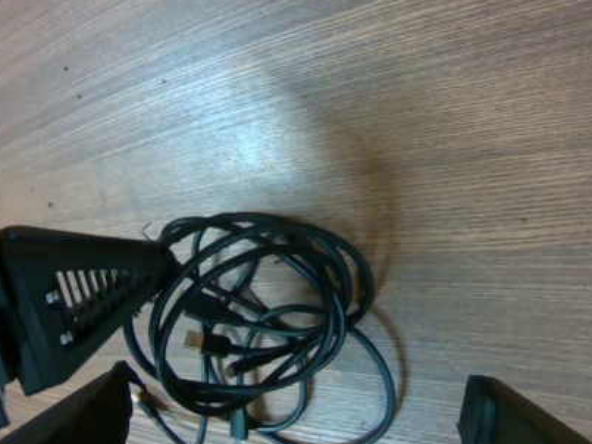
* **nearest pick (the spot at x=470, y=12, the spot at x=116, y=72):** the spot at x=470, y=12
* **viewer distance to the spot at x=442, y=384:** 29.6cm
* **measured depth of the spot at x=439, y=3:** 26.3cm
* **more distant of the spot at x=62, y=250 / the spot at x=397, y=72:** the spot at x=397, y=72
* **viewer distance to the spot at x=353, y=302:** 31.5cm
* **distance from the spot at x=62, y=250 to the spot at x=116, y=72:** 23.2cm
